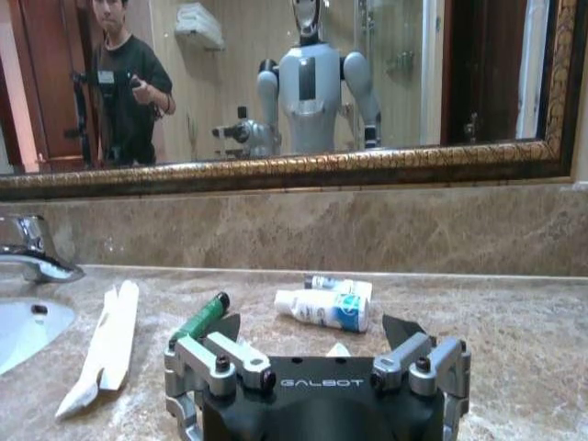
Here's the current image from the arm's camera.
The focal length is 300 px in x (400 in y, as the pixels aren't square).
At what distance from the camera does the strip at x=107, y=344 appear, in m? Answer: 0.376
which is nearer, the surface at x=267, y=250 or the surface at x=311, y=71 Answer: surface at x=267, y=250
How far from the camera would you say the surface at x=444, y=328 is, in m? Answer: 0.409
